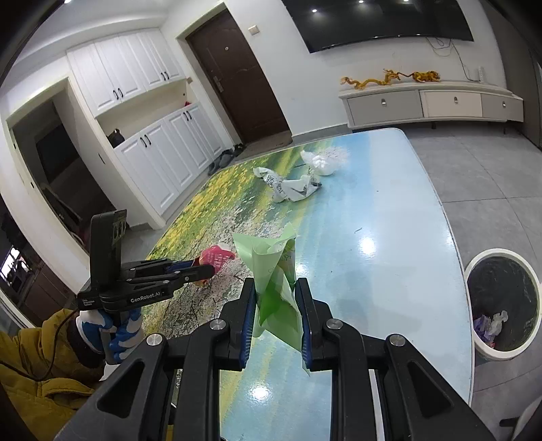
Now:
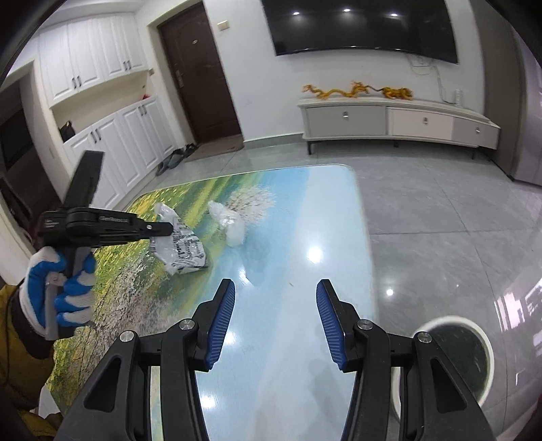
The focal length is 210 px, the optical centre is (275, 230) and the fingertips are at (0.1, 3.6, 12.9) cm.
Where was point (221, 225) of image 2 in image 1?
[314, 166]
